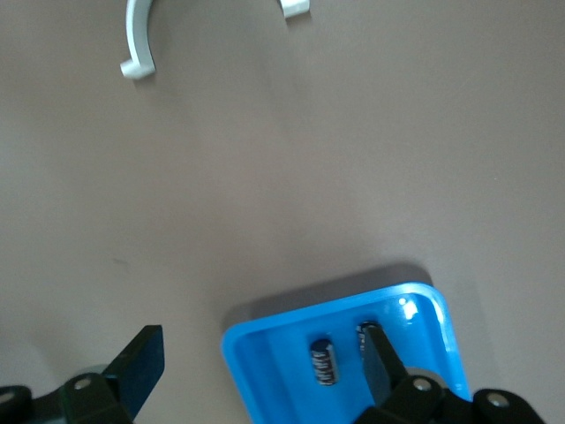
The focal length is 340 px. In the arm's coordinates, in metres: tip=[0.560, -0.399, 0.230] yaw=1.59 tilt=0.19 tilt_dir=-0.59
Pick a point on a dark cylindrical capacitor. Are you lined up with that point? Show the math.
Dark cylindrical capacitor: at (322, 353)
Spot straight below the gripper: (298, 220)
Gap right in the image: about 0.029 m
Gap up in the image: about -0.155 m
Image right, in the arm's axes = (cos(yaw), sin(yaw)) = (cos(1.59), sin(1.59)) = (-0.019, 1.000)
Image up, in the arm's axes = (-sin(yaw), cos(yaw)) = (-1.000, -0.019)
Move = gap right * image right + gap up * image up = 0.029 * (-0.019, 1.000) + (-0.155) * (-1.000, -0.019) = (0.154, 0.032) m
Goal = tip + move = (0.560, -0.399) + (0.154, 0.032) = (0.714, -0.367) m
Distance to move = sqrt(0.154^2 + 0.032^2) = 0.157 m
Lined up (within 0.02 m)? 0.157 >= 0.02, so no
